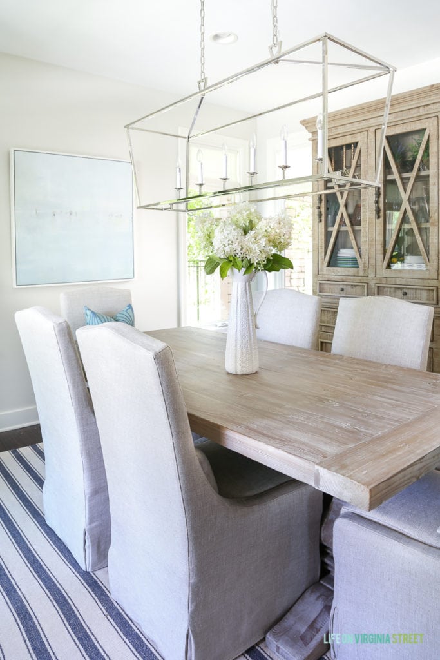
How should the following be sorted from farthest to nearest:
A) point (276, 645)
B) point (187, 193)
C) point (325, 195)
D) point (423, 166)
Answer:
point (325, 195) → point (423, 166) → point (187, 193) → point (276, 645)

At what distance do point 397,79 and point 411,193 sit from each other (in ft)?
3.43

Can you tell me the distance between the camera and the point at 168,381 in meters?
1.20

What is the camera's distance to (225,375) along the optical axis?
203 centimetres

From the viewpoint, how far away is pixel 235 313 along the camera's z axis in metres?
1.98

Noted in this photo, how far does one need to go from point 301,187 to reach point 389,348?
3.18 meters

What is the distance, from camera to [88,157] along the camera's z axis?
3.81 meters

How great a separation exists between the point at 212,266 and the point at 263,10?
1.85 meters

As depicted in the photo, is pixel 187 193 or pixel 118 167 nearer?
pixel 187 193

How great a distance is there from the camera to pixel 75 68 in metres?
3.71

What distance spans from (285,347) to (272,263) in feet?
2.38

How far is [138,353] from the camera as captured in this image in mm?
1221

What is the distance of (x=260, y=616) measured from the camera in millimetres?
1520

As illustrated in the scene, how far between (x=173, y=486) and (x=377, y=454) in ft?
1.66

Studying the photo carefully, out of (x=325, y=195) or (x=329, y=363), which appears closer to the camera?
(x=329, y=363)

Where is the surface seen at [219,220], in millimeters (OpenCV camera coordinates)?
(-3, -435, 2012)

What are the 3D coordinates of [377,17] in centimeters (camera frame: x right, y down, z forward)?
(92, -183, 296)

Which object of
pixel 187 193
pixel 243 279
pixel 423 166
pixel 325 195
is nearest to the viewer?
pixel 243 279

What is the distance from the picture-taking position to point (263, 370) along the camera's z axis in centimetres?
210

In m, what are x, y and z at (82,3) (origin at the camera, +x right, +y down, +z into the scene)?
(-0.74, -1.76, 2.72)

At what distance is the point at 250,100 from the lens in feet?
14.8

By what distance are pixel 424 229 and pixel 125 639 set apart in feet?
9.89
